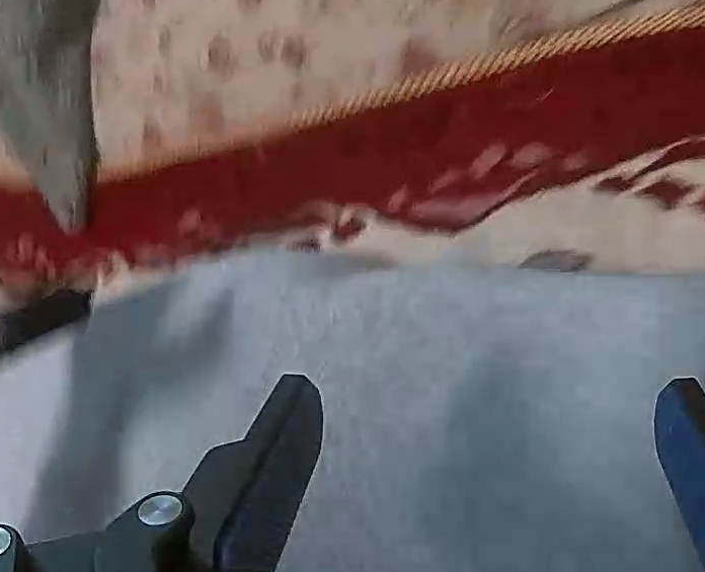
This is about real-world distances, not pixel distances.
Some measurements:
From pixel (316, 129) to pixel (102, 11) it is 25.9 centimetres.
From pixel (497, 154) to pixel (80, 559) it is 31.8 centimetres.
From pixel (33, 228) to pixel (548, 48) it is 56.9 centimetres.
Comparing pixel (316, 129) and pixel (132, 125), the smaller distance from the camera belongs to pixel (316, 129).
Of pixel (497, 154) and pixel (80, 559), the one farther from the camera is pixel (497, 154).
The distance between the lens and pixel (102, 11) is 50.4 centimetres.
